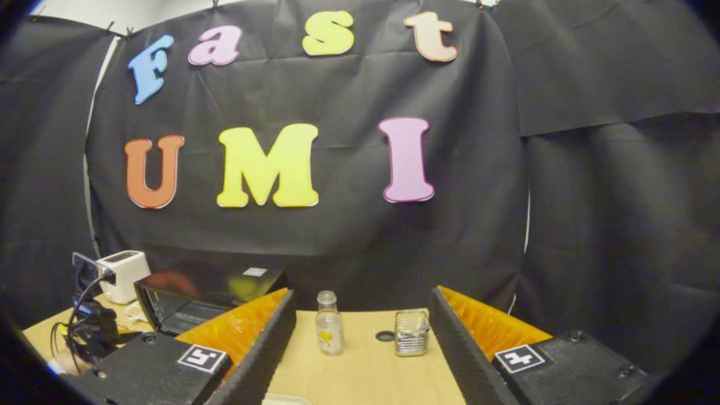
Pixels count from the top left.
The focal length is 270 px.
Tell me the distance from the camera to the spot at pixel (396, 137).
A: 57.1 cm
B: 88.0 cm
C: 37.1 cm
-> B
From where this photo was taken, how far away is the spot at pixel (461, 42)?
A: 54.6 cm
B: 20.9 cm
C: 33.8 cm
D: 88.2 cm
-> D
Estimate how far from the lens the spot at pixel (304, 62) is.
A: 39.1 cm
B: 84.5 cm
-> B
Which object has the greater depth, the spot at pixel (173, 191) or the spot at pixel (475, 233)?
A: the spot at pixel (475, 233)
B: the spot at pixel (173, 191)
-> A
Please tell me the depth of the spot at pixel (516, 209) as seen from the camera.
A: 92.5 cm
B: 45.7 cm
-> A
depth from camera for the spot at pixel (320, 54)
A: 51.6 cm
B: 85.5 cm
-> B
What's the straight distance from the spot at pixel (304, 62) over to the spot at pixel (475, 233)?
A: 65.2 cm
B: 43.8 cm
C: 29.4 cm
D: 97.1 cm
-> D
